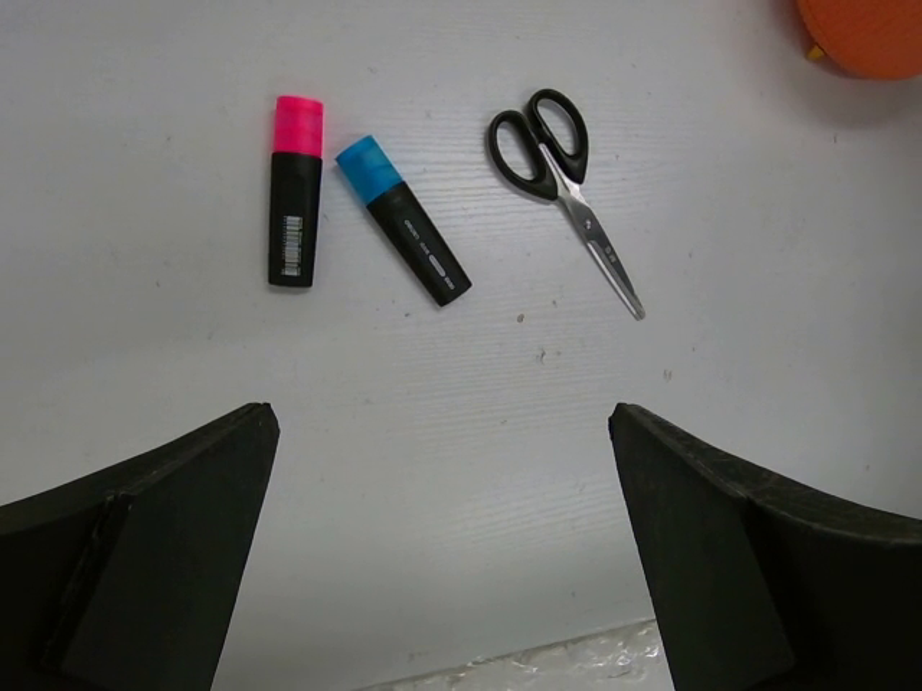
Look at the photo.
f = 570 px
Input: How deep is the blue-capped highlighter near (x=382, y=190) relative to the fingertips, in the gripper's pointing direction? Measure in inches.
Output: approximately 7.5 in
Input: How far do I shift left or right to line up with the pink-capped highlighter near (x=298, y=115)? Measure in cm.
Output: left 8.5 cm
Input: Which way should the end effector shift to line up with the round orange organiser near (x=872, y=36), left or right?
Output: right
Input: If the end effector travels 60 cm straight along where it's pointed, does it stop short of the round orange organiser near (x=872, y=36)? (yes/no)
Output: no
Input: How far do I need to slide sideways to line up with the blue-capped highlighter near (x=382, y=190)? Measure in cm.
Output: left 4.0 cm
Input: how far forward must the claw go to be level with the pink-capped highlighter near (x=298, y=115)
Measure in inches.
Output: approximately 8.4 in
